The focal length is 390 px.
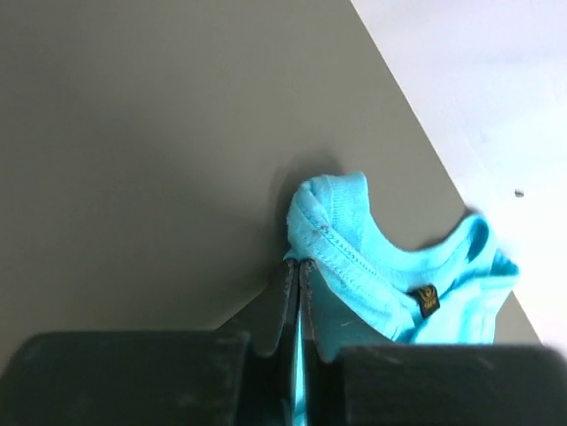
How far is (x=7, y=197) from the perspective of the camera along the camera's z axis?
0.304ft

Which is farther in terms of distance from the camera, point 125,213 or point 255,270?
point 255,270

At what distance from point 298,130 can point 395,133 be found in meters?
0.068

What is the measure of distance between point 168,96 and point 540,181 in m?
0.210

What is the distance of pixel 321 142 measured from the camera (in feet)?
0.529

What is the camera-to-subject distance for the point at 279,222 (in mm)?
151

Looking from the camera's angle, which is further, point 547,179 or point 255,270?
point 547,179

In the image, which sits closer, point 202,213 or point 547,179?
point 202,213

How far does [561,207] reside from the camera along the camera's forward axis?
0.744 feet

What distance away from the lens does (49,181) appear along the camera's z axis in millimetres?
98

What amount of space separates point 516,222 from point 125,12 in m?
0.269

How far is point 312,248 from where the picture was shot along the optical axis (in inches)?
5.56

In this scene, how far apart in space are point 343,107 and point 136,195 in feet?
0.319

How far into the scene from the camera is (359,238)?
0.163m

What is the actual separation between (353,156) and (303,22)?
0.060m

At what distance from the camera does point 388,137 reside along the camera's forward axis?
0.629 feet

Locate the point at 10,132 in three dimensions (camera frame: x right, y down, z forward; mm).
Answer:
(-64, -19, 92)

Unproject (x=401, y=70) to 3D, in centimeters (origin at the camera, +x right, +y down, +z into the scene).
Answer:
(6.1, -7.3, 19.5)

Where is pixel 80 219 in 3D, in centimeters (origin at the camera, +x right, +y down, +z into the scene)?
(-5.5, 0.2, 10.4)

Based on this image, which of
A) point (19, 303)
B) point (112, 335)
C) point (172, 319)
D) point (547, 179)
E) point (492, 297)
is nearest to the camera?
point (112, 335)

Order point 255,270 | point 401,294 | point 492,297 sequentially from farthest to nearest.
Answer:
point 492,297 → point 401,294 → point 255,270

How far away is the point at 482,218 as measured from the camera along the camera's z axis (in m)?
0.265

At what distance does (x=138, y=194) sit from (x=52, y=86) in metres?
0.034
